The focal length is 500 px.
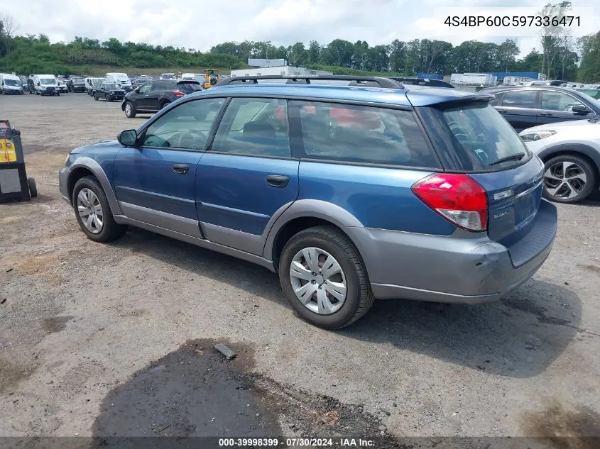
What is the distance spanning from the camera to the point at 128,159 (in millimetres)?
4957

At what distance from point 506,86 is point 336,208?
29.1ft

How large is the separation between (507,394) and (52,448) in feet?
8.49

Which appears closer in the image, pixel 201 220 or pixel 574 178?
pixel 201 220

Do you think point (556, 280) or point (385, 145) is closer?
point (385, 145)

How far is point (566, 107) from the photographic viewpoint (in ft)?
30.8

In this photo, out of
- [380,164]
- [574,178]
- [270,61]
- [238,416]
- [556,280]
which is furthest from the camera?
[270,61]

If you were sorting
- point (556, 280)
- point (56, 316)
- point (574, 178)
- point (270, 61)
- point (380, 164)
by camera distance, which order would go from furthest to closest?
point (270, 61) > point (574, 178) > point (556, 280) > point (56, 316) > point (380, 164)

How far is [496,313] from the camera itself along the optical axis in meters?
4.05

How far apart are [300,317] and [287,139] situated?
1393 mm

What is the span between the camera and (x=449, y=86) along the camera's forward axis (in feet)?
17.6

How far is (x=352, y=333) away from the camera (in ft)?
12.3

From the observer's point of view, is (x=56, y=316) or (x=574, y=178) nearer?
(x=56, y=316)

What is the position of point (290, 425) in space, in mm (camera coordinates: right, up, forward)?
(-51, -1117, 2775)

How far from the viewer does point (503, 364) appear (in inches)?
132

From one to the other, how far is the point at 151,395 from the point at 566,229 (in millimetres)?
5493

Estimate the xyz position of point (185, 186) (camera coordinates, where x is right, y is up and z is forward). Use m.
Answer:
(-1.01, 0.34, 4.43)

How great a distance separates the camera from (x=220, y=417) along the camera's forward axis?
2828 mm

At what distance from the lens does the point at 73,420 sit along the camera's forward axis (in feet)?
9.23

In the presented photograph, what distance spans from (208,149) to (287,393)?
7.33 ft

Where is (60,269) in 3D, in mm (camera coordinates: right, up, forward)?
(-2343, -437, 4891)

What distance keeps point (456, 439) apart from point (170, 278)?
9.68 ft

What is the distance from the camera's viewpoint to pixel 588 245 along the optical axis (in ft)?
18.8
